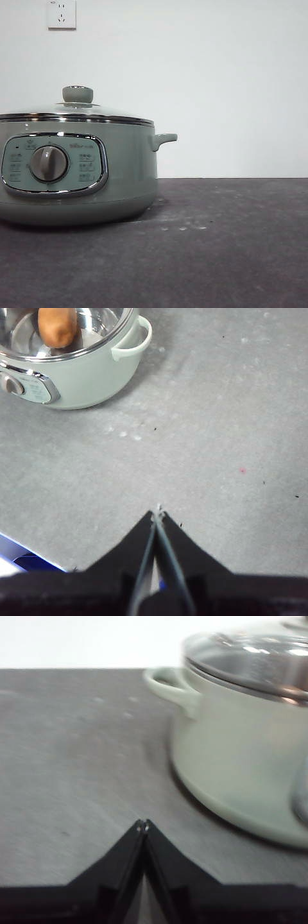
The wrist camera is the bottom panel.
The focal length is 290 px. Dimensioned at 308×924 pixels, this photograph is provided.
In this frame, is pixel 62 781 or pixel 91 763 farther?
pixel 91 763

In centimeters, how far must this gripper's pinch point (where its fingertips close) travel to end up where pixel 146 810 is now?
16.6

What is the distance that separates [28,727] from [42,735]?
0.125ft

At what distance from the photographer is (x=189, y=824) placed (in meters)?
0.284

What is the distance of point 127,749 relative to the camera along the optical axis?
397 mm

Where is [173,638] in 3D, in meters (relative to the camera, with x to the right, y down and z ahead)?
(0.044, -0.312, 0.694)

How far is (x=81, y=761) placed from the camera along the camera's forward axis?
1.206ft

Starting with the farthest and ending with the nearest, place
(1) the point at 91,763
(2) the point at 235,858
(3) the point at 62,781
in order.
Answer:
(1) the point at 91,763
(3) the point at 62,781
(2) the point at 235,858

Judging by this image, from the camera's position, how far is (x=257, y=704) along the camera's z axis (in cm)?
20.4

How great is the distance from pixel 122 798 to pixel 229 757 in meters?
0.128

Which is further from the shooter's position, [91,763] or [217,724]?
[91,763]

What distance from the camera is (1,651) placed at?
66.2 cm

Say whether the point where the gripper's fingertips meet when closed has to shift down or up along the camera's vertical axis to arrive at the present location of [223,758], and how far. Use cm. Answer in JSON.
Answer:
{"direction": "up", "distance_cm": 3.7}

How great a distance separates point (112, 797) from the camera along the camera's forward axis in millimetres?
312

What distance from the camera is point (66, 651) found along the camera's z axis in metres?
0.682

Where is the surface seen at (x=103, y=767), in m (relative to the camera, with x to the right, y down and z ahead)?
(-0.063, -0.004, 0.359)

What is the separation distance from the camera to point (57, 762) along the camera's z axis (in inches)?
14.32

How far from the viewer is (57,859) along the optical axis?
9.57 inches

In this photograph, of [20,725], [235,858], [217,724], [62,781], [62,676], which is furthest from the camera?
[62,676]

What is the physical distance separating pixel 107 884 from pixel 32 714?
45.7cm

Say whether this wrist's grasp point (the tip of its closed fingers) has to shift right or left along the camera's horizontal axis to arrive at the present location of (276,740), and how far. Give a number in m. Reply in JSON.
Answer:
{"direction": "right", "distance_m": 0.090}

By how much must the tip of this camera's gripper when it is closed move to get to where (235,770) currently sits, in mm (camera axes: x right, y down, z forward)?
(69, -27, 102)

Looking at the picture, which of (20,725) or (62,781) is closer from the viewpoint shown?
(62,781)

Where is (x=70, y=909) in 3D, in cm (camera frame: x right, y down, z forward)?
(-1.5, 2.5, 5.2)

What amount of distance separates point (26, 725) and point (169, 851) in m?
0.408

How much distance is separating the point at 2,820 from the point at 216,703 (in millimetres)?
224

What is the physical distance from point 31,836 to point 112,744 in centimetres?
18.0
